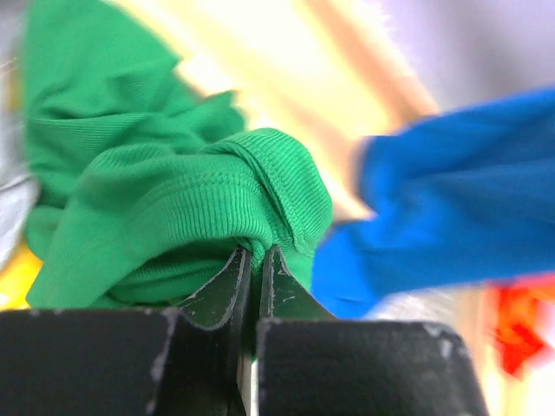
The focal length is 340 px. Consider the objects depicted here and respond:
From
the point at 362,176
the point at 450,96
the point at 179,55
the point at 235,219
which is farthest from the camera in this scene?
the point at 450,96

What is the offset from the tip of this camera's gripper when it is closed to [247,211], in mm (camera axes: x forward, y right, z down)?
(-25, -5, -17)

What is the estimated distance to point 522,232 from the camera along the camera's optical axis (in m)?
0.28

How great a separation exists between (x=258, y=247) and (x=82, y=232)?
0.08 metres

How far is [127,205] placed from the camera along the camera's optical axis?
139 millimetres

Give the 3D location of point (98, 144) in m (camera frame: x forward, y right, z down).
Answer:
(0.198, -0.105, -0.039)

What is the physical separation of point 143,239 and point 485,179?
0.30 meters

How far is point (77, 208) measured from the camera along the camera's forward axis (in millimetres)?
150

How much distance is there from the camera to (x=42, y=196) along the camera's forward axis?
0.688 feet

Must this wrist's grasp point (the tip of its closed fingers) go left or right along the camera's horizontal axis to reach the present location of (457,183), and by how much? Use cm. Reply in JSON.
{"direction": "right", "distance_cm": 18.1}

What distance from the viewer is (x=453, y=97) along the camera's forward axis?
25.55 inches

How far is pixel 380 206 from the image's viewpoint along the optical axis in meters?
0.39

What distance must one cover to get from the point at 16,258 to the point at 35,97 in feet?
0.34

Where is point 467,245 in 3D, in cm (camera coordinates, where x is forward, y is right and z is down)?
(32.7, 18.6, 3.5)

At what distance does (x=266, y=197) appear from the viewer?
0.14 metres

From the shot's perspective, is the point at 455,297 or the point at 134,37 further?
the point at 455,297

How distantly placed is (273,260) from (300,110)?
312 millimetres

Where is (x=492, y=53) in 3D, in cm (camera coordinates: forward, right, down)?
(55.6, 35.7, -26.0)

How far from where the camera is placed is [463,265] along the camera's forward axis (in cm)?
32.8

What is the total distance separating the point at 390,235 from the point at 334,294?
9.2cm

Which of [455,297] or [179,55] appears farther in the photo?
[455,297]

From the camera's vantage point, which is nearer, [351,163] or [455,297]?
[351,163]

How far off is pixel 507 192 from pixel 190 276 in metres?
0.28

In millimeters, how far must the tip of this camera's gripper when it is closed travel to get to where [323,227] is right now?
29

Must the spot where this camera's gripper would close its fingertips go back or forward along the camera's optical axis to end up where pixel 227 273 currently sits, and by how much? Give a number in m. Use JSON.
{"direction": "back", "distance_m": 0.044}

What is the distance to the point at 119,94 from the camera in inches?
8.46

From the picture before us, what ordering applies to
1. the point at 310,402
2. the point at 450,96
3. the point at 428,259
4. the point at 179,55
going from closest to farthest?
the point at 310,402 < the point at 179,55 < the point at 428,259 < the point at 450,96
